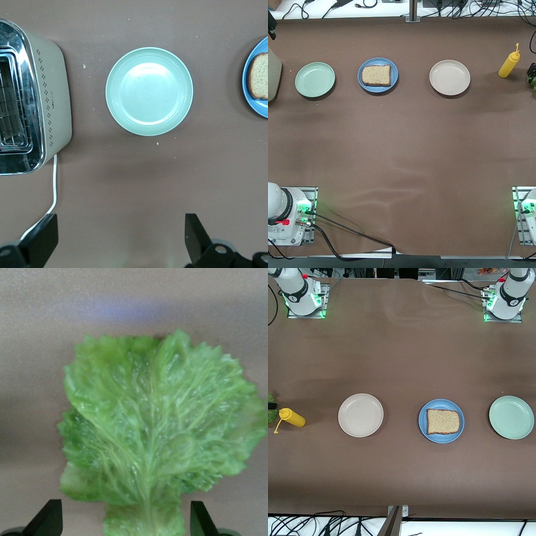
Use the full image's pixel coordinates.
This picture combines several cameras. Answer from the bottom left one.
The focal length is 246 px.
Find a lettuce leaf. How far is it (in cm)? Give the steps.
Pixel: (158, 450)
Endpoints: (87, 501), (208, 346)
Span in the image = sqrt((208 - 87)^2 + (501 - 346)^2) = 197 px
Actual span ≈ 11.3 cm
Depth = focal length * actual span / span in the image = 246 * 11.3 / 197 = 14.1 cm
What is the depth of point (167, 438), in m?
0.132
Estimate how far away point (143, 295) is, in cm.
12.1
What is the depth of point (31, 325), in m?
0.128
